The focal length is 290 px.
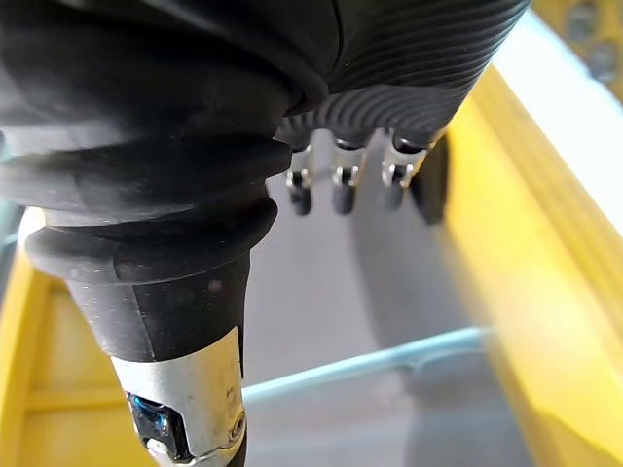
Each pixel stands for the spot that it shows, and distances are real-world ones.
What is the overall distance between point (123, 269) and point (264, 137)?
42mm

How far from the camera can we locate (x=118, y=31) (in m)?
0.041

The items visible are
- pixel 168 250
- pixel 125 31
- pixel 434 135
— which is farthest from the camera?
pixel 434 135

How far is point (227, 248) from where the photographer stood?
6.8 centimetres

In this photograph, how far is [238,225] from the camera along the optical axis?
7.1 cm

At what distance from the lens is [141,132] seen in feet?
0.160

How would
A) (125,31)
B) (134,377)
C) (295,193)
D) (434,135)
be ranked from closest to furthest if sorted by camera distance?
(125,31) → (134,377) → (434,135) → (295,193)

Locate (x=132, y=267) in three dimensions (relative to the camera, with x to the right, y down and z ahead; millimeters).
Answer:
(-35, 4, 60)

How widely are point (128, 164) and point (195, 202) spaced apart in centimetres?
1.3

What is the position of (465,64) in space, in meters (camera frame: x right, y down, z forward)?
(0.046, -0.052, 0.084)

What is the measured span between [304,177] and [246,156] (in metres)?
0.111

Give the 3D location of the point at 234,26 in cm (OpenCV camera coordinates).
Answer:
(-1.1, -3.3, 4.4)

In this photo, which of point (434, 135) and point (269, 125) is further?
point (434, 135)

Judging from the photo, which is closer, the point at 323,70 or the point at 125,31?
the point at 125,31

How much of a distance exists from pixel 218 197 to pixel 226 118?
0.61 inches

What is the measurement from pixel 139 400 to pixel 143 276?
0.057m

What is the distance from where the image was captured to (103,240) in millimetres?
60

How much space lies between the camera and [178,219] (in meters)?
0.063

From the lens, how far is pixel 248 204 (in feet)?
0.243

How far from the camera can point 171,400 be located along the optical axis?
0.095m

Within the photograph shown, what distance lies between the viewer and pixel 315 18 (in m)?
0.053

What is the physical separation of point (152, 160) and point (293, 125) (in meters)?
0.065

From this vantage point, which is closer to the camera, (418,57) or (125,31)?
(125,31)
